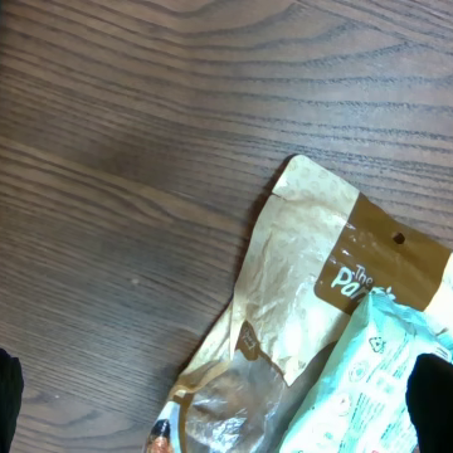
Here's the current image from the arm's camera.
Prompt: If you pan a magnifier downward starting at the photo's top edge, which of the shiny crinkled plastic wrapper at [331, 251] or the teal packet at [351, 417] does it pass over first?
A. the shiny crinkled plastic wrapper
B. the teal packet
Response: A.

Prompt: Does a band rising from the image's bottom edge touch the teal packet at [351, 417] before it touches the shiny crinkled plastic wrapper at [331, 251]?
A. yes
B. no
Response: A.

